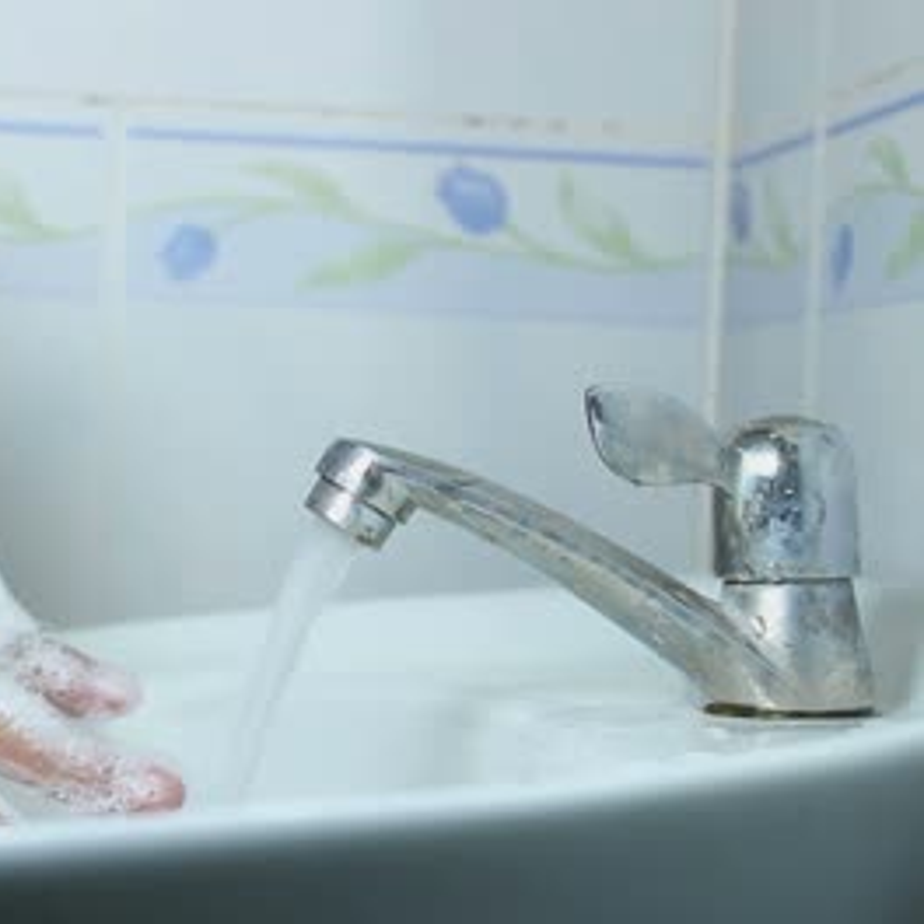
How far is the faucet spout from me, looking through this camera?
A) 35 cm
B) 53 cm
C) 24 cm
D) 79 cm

D) 79 cm

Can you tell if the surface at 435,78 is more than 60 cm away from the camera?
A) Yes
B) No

A) Yes

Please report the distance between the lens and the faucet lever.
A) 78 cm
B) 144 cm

A) 78 cm

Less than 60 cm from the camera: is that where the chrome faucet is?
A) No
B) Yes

A) No

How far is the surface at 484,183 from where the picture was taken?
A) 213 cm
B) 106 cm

B) 106 cm

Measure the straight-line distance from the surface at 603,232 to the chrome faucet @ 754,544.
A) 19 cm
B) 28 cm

B) 28 cm

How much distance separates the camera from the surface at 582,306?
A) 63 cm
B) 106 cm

B) 106 cm

